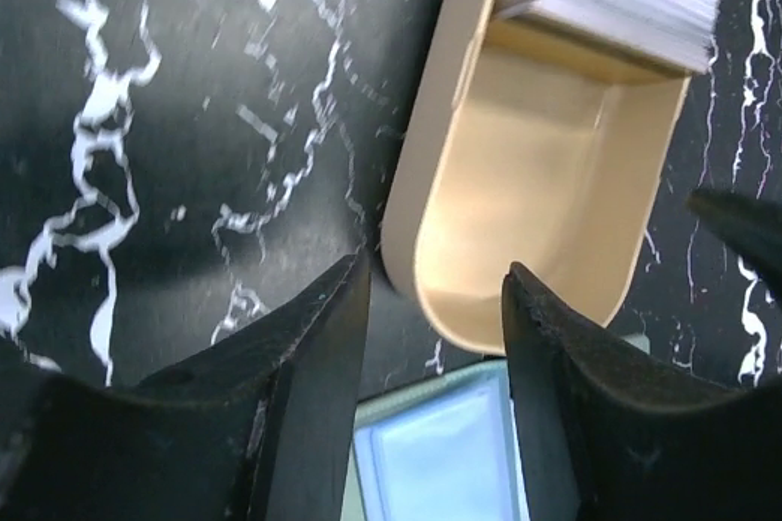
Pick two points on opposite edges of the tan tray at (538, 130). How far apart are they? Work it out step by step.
True size ≈ 10.6 cm
Edge pixels: (425, 64), (672, 132)
Apparent size = √((672 - 425)² + (132 - 64)²) = 256 px
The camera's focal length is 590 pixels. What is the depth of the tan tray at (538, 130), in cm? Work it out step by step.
Depth = focal length × true size / apparent size = 590 × 10.6 / 256 = 24.4 cm
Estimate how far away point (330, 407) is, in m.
0.10
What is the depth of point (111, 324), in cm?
20.1
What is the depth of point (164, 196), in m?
0.20
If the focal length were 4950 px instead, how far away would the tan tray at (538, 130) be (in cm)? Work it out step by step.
Depth = focal length × true size / apparent size = 4950 × 10.6 / 256 = 205.0 cm
